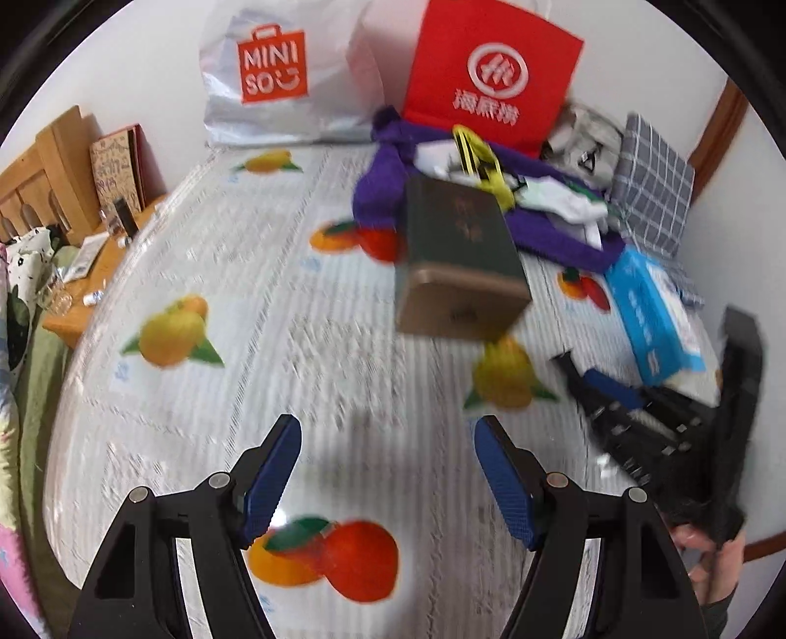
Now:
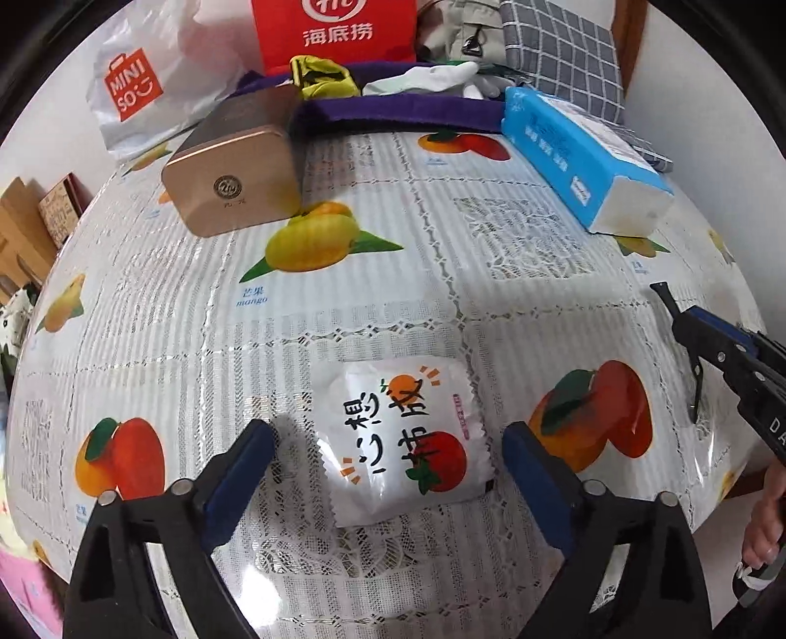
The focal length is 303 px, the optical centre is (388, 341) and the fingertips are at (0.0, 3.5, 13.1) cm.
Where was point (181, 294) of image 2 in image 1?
[399, 399]
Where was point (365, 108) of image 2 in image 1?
[532, 235]
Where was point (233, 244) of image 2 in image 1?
[439, 356]
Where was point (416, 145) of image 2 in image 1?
[556, 281]
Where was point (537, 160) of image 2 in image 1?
[628, 320]
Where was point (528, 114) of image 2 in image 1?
[637, 283]
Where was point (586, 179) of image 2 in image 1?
[661, 358]
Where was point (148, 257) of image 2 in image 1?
[326, 328]
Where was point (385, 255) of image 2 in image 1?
[553, 407]
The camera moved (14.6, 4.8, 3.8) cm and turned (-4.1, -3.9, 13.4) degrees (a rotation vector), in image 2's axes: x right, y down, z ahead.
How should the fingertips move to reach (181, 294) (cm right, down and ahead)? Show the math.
Match in image 1: (399, 399)
Lens distortion: too large to triangulate
Depth ≈ 14.5 cm
Right of the camera ≈ -12.1 cm
Down from the camera ≈ -2.8 cm
Offset = (right, down, depth) − fingertips = (-12.1, -2.8, 14.5) − (0.0, 3.5, 13.1) = (-12.1, -6.3, 1.4) cm
If I closed now, would that point be between the fingertips? no
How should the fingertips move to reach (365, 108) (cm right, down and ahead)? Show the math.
Match in image 1: (532, 235)
Lens distortion: too large to triangulate
Depth ≈ 20.1 cm
Right of the camera ≈ -2.0 cm
Down from the camera ≈ -19.8 cm
Offset = (right, down, depth) − fingertips = (-2.0, -19.8, 20.1) − (0.0, 3.5, 13.1) = (-2.0, -23.3, 7.0) cm
If I closed now, would that point be between the fingertips? no
